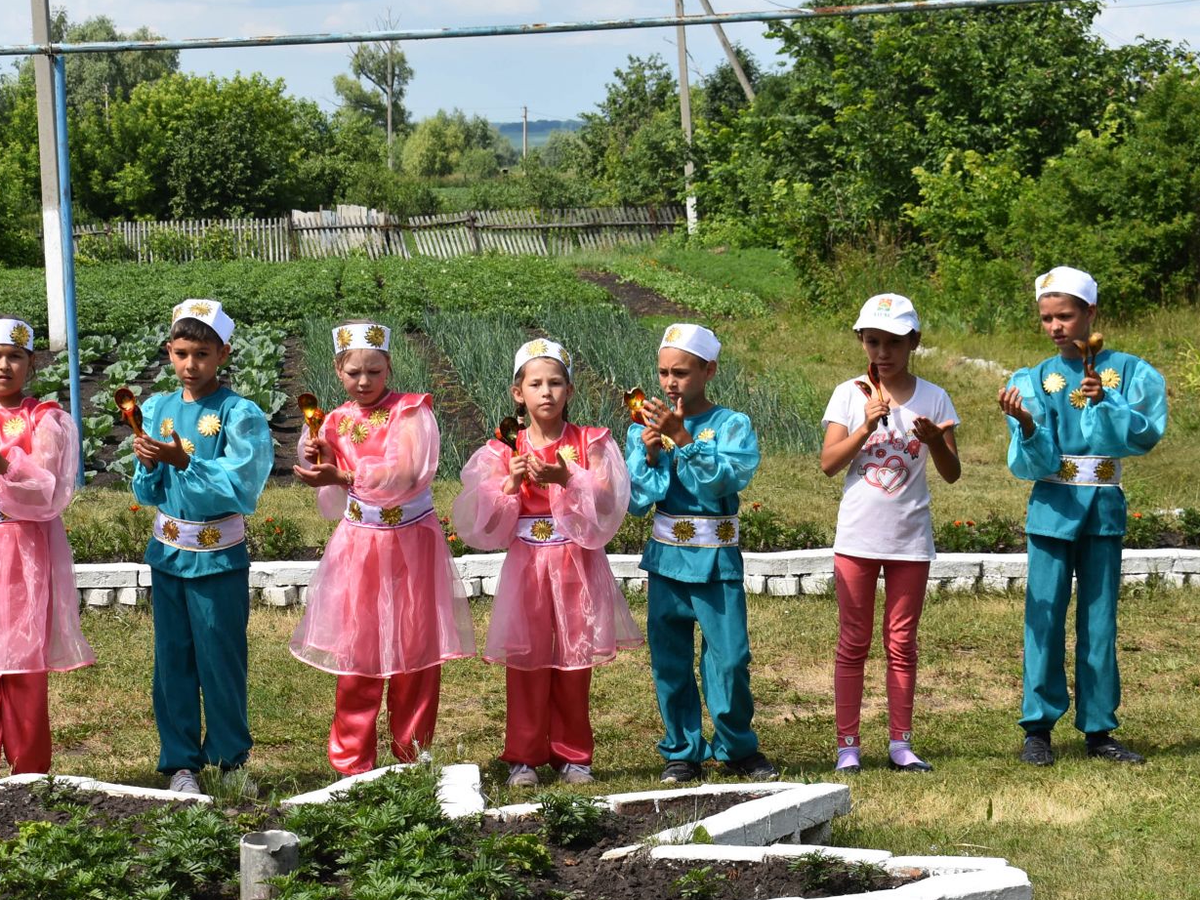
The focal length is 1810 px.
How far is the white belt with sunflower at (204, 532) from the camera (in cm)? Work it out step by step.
Opposite edges: (152, 531), (245, 533)
Physical size ≈ 34.5 cm
Size in pixels = √((245 - 152)² + (533 - 531)²) = 93 px
Depth = focal length · physical size / size in pixels = 1810 · 34.5 / 93 = 671.5 cm
